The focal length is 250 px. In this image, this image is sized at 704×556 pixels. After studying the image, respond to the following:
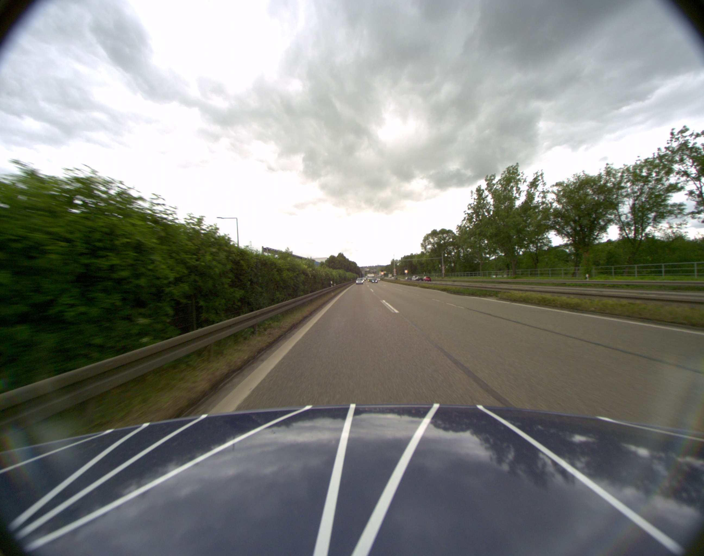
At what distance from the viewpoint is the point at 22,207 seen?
8.57ft

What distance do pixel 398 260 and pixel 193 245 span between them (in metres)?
68.0

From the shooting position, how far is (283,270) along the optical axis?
10999 mm

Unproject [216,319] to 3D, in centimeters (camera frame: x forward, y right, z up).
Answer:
(591, -328, -92)

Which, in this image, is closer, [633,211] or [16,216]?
[16,216]

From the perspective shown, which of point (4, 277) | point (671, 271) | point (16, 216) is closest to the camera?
point (4, 277)

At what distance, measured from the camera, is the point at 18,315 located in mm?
2475

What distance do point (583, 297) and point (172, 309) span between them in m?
14.2

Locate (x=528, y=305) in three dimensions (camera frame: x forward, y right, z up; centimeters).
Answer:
(1280, 904, -127)

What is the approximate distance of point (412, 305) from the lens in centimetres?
1419

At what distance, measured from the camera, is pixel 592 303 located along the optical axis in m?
10.3

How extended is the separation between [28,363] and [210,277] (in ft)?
9.09

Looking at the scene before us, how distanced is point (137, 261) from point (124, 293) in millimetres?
723

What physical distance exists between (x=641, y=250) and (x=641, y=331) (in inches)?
1394

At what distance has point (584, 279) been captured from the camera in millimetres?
26423

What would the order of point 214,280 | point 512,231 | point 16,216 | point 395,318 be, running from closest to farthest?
point 16,216 < point 214,280 < point 395,318 < point 512,231

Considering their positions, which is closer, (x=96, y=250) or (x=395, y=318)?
(x=96, y=250)

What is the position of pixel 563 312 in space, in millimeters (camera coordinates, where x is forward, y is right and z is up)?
(10540, 8942, -1338)

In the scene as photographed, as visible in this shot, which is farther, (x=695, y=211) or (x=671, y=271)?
(x=671, y=271)

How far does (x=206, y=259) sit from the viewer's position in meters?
5.32

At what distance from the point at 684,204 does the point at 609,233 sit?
13.2 meters

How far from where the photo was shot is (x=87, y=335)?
2.88 meters

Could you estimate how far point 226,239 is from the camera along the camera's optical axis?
6.96 metres
